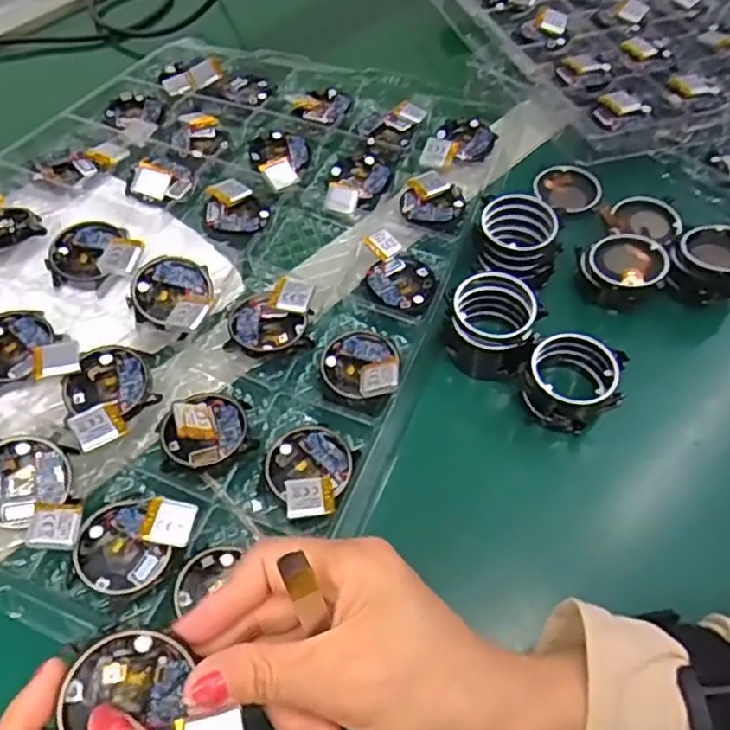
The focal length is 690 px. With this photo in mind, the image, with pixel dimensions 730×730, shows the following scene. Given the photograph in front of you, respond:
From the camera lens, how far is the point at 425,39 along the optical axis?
0.67m

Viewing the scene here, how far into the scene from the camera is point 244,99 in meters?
0.53

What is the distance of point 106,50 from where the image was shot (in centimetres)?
62.3

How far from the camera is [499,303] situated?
1.308ft

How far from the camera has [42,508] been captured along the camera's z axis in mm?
322

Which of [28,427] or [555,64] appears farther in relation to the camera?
[555,64]

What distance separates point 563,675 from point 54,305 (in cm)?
32.4

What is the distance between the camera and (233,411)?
36.6cm

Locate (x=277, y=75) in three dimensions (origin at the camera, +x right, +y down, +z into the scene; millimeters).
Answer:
(-70, -230, 548)

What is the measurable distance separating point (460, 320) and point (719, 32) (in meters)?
0.35

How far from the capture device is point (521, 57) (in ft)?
1.67

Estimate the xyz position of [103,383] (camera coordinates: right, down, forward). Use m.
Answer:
(-0.140, 0.010, 0.370)

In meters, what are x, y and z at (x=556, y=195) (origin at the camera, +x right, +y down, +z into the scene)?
(0.133, -0.118, 0.477)

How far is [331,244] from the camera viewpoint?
45.0 cm

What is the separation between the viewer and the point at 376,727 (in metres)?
0.22

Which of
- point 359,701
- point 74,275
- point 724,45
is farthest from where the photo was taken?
point 724,45

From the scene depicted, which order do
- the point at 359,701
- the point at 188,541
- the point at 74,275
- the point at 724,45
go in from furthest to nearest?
the point at 724,45
the point at 74,275
the point at 188,541
the point at 359,701

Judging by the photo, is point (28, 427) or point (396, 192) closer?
point (28, 427)

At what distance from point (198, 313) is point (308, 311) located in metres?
0.06

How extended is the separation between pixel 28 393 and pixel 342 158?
259 millimetres

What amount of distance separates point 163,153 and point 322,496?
0.27 m

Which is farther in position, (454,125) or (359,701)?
(454,125)

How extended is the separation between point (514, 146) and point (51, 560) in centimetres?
40.5
